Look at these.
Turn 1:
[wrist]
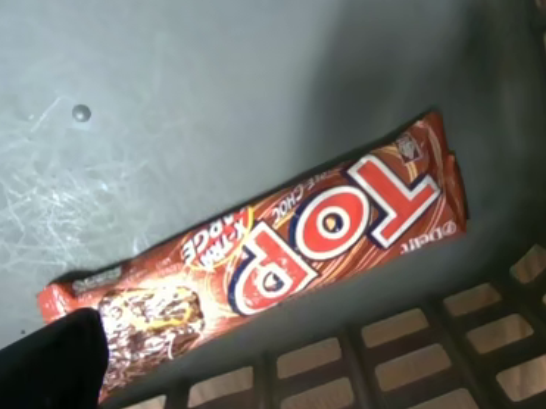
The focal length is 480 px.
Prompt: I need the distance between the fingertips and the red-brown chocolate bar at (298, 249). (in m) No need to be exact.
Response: 0.10

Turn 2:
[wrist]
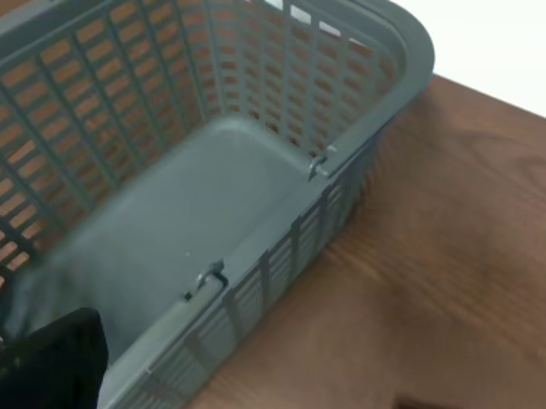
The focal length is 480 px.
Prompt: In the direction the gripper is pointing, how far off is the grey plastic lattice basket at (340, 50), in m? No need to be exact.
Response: 0.38

